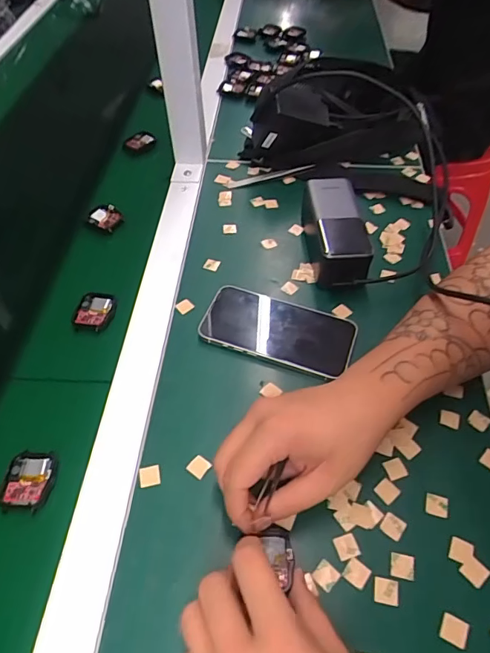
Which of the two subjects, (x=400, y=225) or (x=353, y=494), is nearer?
(x=353, y=494)

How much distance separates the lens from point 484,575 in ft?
1.032

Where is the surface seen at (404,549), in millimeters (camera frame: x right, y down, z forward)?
(117, 163, 326)

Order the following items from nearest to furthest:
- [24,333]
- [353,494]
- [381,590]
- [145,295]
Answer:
[381,590] → [353,494] → [145,295] → [24,333]

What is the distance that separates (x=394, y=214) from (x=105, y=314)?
372 mm

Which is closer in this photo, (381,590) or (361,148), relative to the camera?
(381,590)

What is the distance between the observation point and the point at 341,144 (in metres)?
0.592

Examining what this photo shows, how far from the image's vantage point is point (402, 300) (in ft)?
1.640

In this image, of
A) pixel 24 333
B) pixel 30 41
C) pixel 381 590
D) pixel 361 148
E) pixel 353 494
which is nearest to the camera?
pixel 381 590

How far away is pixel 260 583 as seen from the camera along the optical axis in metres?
0.250

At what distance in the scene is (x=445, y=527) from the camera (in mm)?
334

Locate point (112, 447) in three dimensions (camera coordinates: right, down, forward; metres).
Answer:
(-0.205, 0.188, 0.690)

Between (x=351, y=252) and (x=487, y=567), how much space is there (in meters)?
0.284

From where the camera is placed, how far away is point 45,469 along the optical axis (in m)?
0.357

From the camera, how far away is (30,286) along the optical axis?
89.8 centimetres

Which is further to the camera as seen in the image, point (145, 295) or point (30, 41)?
point (30, 41)

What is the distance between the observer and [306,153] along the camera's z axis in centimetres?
59.3

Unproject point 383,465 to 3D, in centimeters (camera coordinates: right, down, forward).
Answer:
(11.3, 11.3, 36.3)

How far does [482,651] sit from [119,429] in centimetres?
54.5

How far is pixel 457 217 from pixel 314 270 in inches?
41.74

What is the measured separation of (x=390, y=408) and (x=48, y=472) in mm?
268

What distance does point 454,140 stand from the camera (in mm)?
1196

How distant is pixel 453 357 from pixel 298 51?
2.426ft
